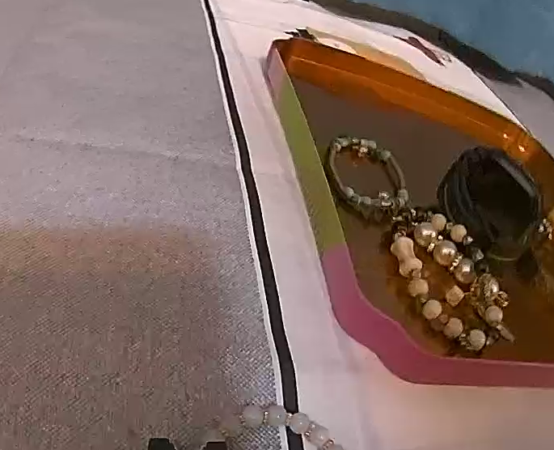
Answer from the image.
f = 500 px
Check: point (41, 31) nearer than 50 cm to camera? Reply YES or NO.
YES.
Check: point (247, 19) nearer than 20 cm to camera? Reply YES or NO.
NO.
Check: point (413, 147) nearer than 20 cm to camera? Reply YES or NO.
NO.
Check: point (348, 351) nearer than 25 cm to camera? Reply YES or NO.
YES.
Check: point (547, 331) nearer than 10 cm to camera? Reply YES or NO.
NO.
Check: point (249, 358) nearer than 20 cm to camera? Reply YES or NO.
YES.
